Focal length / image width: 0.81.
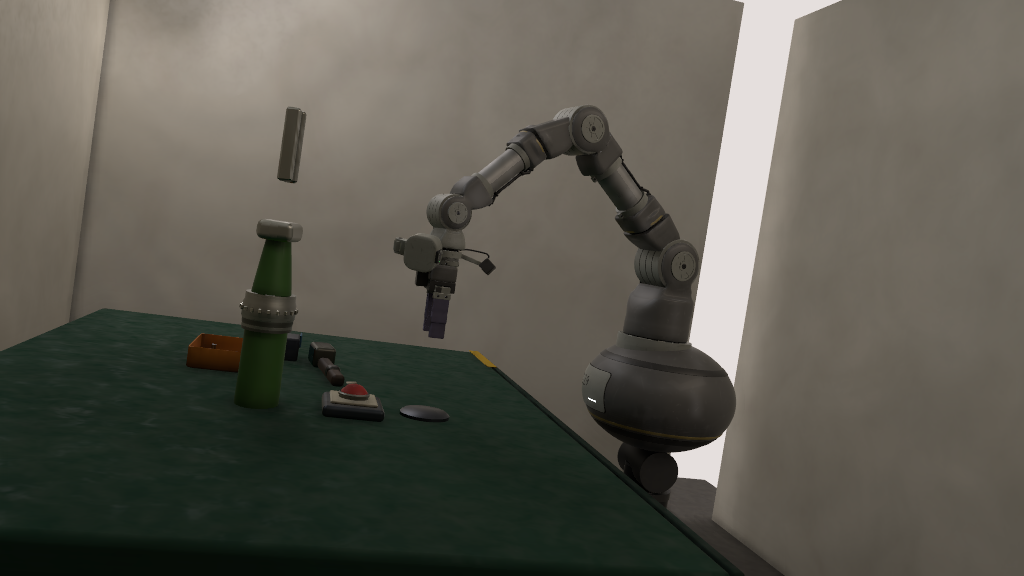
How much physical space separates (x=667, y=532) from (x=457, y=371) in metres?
1.151

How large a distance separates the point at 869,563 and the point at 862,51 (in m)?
1.933

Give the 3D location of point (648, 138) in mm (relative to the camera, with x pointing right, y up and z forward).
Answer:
(597, 653, 3656)

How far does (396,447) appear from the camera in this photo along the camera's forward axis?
4.411ft

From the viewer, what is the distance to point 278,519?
951 mm

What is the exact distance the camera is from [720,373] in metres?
1.790

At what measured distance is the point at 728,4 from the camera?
3688 millimetres

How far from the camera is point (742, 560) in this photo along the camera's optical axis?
343.0 centimetres

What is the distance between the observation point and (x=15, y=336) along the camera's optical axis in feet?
8.590

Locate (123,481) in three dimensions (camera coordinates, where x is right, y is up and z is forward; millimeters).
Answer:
(-463, -231, 998)

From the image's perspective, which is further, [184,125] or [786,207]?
[786,207]

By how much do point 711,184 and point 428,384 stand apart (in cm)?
220.2

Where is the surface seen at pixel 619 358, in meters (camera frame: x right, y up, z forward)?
(0.230, -0.151, 1.790)

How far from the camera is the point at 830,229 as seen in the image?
10.972 feet

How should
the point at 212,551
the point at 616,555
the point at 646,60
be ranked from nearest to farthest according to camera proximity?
1. the point at 212,551
2. the point at 616,555
3. the point at 646,60

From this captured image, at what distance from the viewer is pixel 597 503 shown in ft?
3.951

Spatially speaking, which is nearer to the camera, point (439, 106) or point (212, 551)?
point (212, 551)

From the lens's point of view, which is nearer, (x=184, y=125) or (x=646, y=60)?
(x=184, y=125)

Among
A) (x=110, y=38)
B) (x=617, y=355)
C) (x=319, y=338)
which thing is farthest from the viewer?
(x=110, y=38)

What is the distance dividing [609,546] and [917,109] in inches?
98.51

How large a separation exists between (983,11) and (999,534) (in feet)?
5.353

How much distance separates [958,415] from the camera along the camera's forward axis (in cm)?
257.2

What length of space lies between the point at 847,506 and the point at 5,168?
9.633 ft
